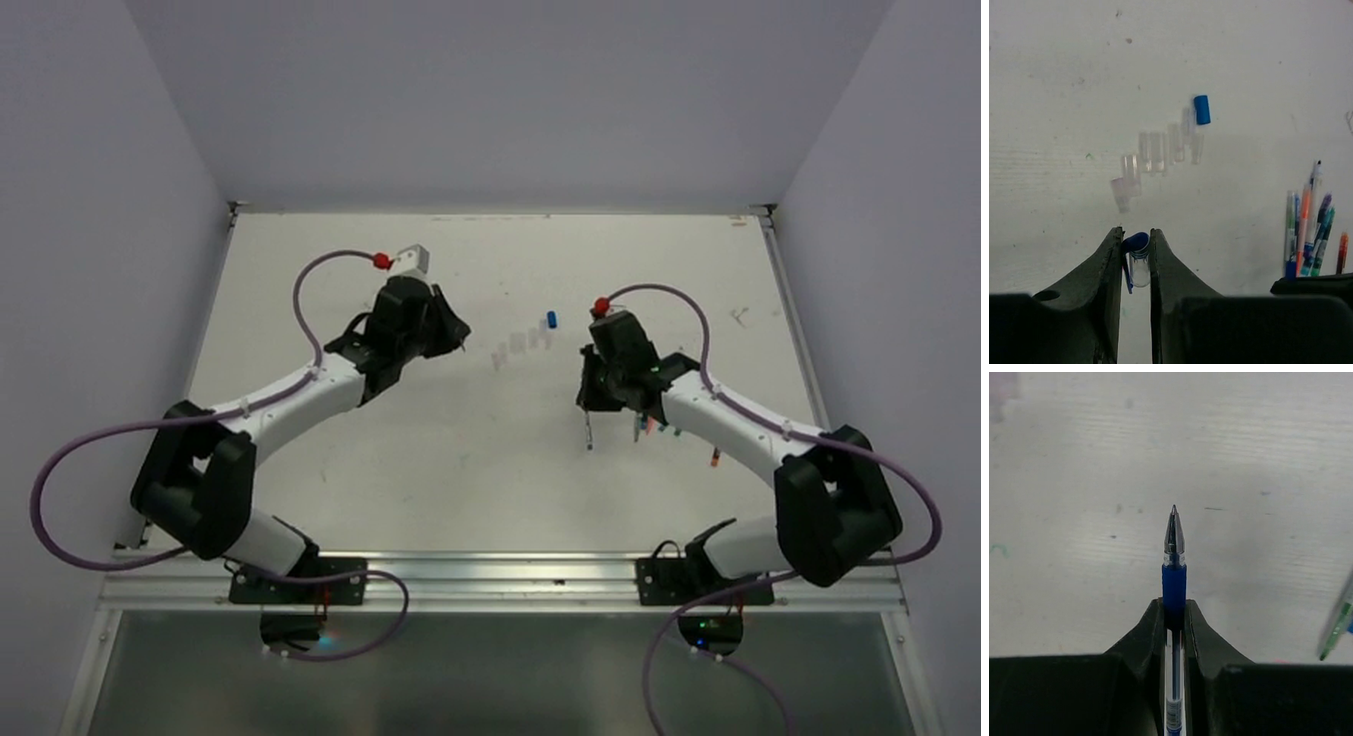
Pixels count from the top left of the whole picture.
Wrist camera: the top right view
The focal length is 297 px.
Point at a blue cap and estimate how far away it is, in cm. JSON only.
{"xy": [1202, 108], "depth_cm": 32.6}
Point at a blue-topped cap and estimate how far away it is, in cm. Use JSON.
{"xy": [1136, 259], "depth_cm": 13.3}
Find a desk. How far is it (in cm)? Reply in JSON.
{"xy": [1025, 113], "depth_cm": 23.9}
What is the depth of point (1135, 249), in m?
0.130
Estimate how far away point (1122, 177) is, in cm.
28.3
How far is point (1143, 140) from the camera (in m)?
0.298
